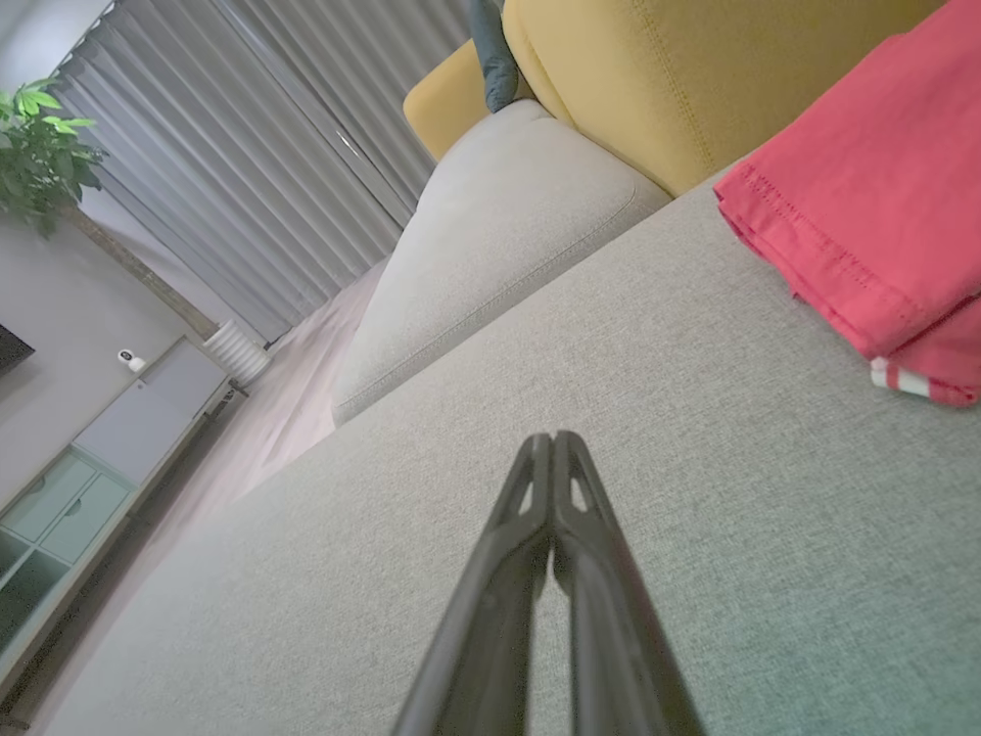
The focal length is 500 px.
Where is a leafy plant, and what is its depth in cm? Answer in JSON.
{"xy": [15, 154], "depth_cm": 255.9}
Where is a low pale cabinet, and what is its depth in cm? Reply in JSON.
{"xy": [47, 510], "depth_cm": 190.7}
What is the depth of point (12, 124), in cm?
258.6
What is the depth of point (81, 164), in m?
2.724
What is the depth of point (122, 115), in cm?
320.3
